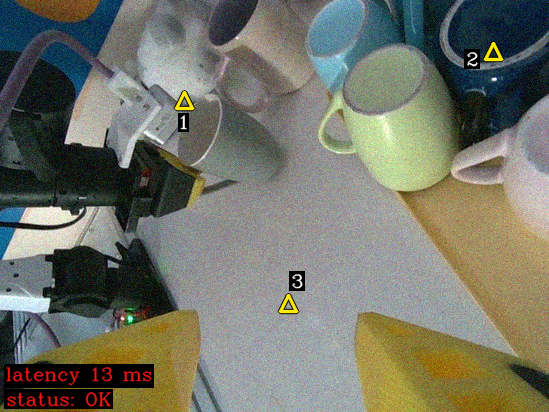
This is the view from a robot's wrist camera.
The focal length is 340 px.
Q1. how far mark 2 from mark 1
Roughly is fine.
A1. My estimate is 17 in.

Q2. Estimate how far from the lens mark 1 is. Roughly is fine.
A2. It's roughly 21 in from the lens.

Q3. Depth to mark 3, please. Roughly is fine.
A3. Roughly 14 in from the viewpoint.

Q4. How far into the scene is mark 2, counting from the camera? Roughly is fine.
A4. Somewhere near 8 in.

